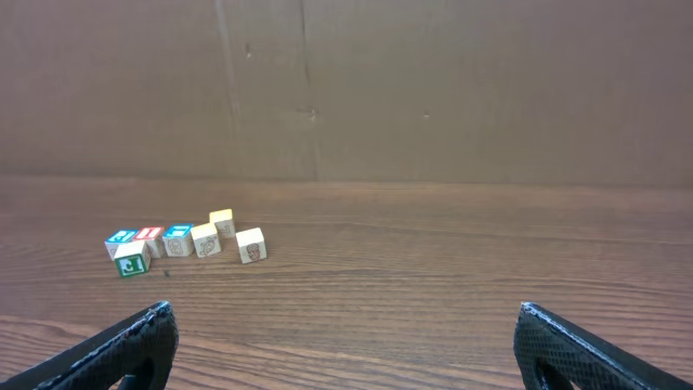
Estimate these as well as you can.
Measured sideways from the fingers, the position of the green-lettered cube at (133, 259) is 252 millimetres left.
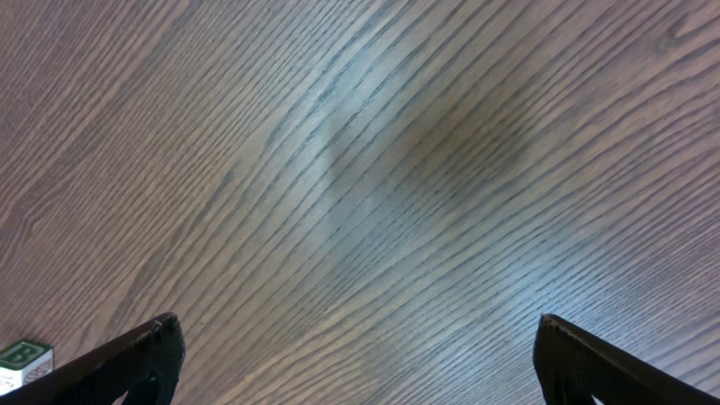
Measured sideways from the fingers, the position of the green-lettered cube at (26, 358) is 273 millimetres left.
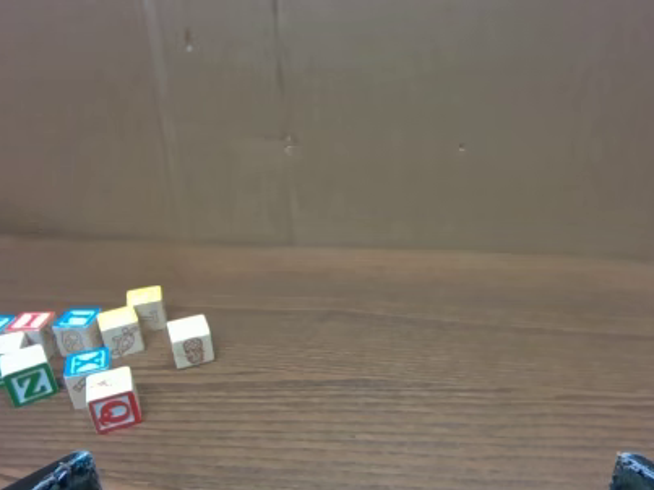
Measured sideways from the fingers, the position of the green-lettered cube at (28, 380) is 240 millimetres left.
